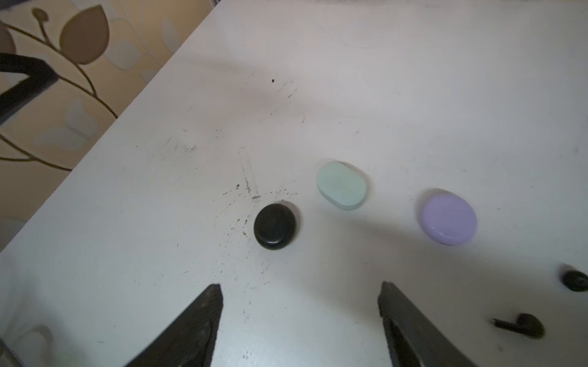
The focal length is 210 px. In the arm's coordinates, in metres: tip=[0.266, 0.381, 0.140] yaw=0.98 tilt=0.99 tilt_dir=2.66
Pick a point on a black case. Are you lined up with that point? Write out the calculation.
Black case: at (275, 226)
Spot straight below the gripper: (322, 298)
Gap right in the image ~ -0.046 m
Gap up in the image ~ 0.065 m
Image right, in the arm's axes = (cos(yaw), sin(yaw)) = (cos(0.98), sin(0.98)) = (0.557, 0.830)
Image up, in the arm's axes = (-sin(yaw), cos(yaw)) = (-0.830, 0.557)
Move = gap right * image right + gap up * image up = -0.046 * (0.557, 0.830) + 0.065 * (-0.830, 0.557) = (-0.080, -0.002) m
Target = tip + move = (0.266, 0.381) + (-0.080, -0.002) = (0.186, 0.379) m
Distance to move = sqrt((-0.080)**2 + (-0.002)**2) = 0.080 m
Lined up (within 0.02 m)? 0.080 >= 0.02, so no
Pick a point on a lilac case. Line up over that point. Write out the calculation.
Lilac case: at (446, 219)
Spot straight below the gripper: (322, 298)
Gap right in the image ~ 0.127 m
Gap up in the image ~ 0.061 m
Image right, in the arm's axes = (cos(yaw), sin(yaw)) = (cos(0.98), sin(0.98)) = (0.557, 0.830)
Image up, in the arm's axes = (-sin(yaw), cos(yaw)) = (-0.830, 0.557)
Move = gap right * image right + gap up * image up = 0.127 * (0.557, 0.830) + 0.061 * (-0.830, 0.557) = (0.020, 0.139) m
Target = tip + move = (0.266, 0.381) + (0.020, 0.139) = (0.286, 0.520) m
Distance to move = sqrt(0.020**2 + 0.139**2) = 0.140 m
Lined up before the move (within 0.02 m)? 0.140 >= 0.02, so no
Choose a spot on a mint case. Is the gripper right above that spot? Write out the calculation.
Mint case: at (341, 185)
Spot straight below the gripper: (322, 298)
Gap right in the image ~ 0.029 m
Gap up in the image ~ 0.102 m
Image right, in the arm's axes = (cos(yaw), sin(yaw)) = (cos(0.98), sin(0.98)) = (0.557, 0.830)
Image up, in the arm's axes = (-sin(yaw), cos(yaw)) = (-0.830, 0.557)
Move = gap right * image right + gap up * image up = 0.029 * (0.557, 0.830) + 0.102 * (-0.830, 0.557) = (-0.069, 0.081) m
Target = tip + move = (0.266, 0.381) + (-0.069, 0.081) = (0.197, 0.462) m
Distance to move = sqrt((-0.069)**2 + 0.081**2) = 0.106 m
Lined up (within 0.02 m)? 0.106 >= 0.02, so no
